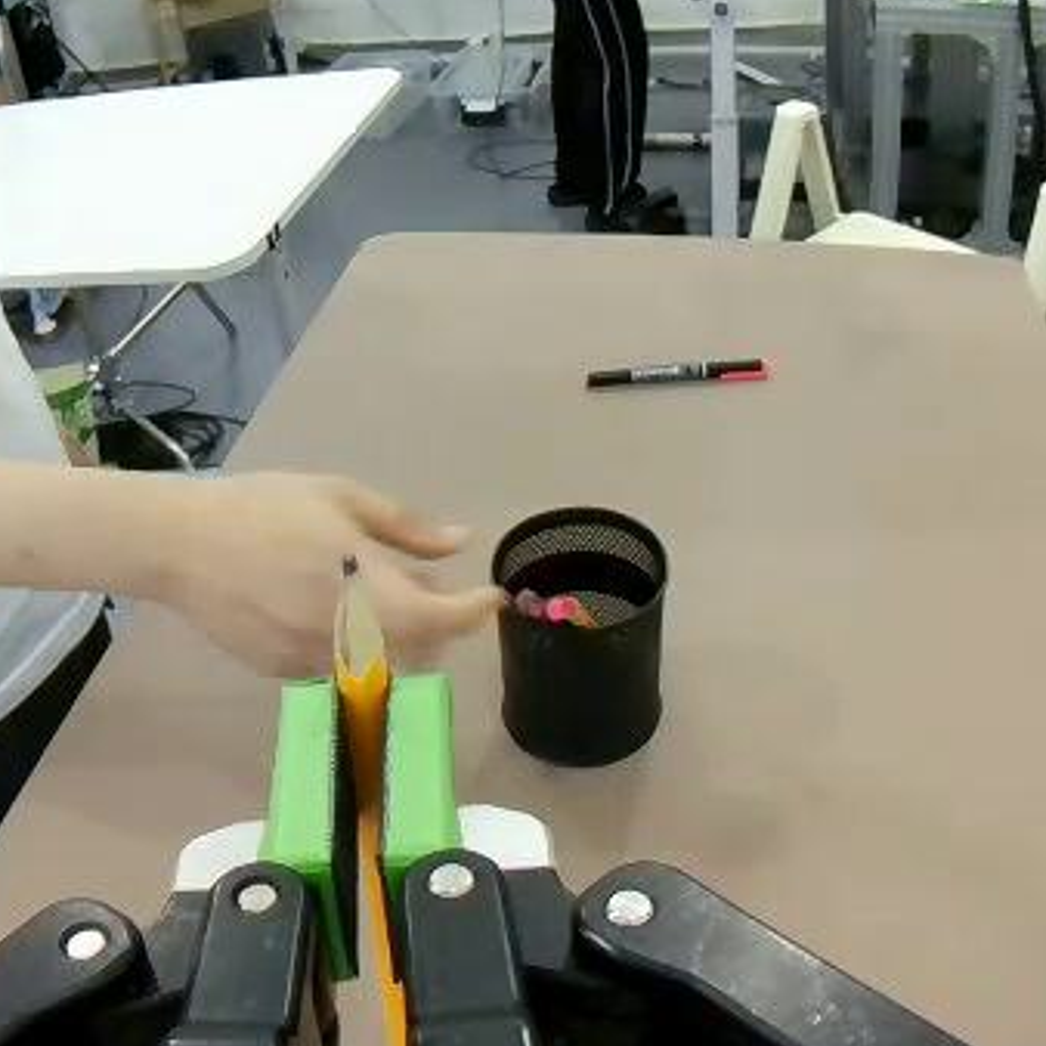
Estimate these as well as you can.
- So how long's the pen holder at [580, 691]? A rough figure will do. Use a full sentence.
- The estimated length of the pen holder at [580, 691] is 13cm.
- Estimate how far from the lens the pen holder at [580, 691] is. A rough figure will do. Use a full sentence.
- From where the picture was taken, the pen holder at [580, 691] is about 50cm away.
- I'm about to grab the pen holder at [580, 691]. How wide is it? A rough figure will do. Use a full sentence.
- From the image, the width of the pen holder at [580, 691] is estimated at 7cm.
